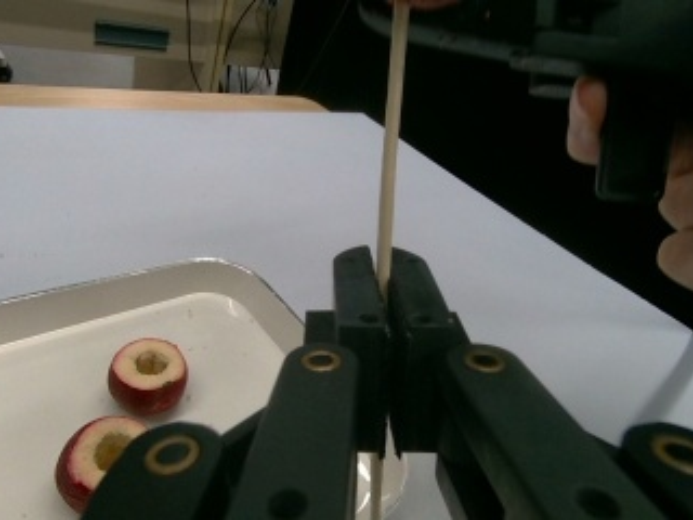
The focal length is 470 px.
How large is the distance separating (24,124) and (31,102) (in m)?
0.088

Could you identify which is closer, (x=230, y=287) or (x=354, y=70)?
(x=230, y=287)

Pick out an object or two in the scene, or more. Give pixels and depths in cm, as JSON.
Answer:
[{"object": "white tray", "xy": [1, 315], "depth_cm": 18.1}]

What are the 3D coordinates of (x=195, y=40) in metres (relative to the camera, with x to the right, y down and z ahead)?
(-0.468, -0.682, 1.435)

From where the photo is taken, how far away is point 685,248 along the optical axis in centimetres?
11.8

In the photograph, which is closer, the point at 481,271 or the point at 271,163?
the point at 481,271

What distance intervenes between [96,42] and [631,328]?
1466 mm

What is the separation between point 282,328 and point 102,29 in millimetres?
1411

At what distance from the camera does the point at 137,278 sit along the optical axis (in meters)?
0.219

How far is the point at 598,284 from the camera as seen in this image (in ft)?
1.372

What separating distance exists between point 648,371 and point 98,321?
1.131 ft

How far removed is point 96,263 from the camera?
9.52 inches

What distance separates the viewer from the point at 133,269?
247 mm

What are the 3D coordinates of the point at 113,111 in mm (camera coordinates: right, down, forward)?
(-197, -125, 388)

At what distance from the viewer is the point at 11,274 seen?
218 mm

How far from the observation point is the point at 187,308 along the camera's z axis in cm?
23.3

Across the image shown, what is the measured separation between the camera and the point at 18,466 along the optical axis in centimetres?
15.2

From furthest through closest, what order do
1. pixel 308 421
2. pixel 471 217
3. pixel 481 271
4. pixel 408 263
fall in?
pixel 471 217
pixel 481 271
pixel 408 263
pixel 308 421
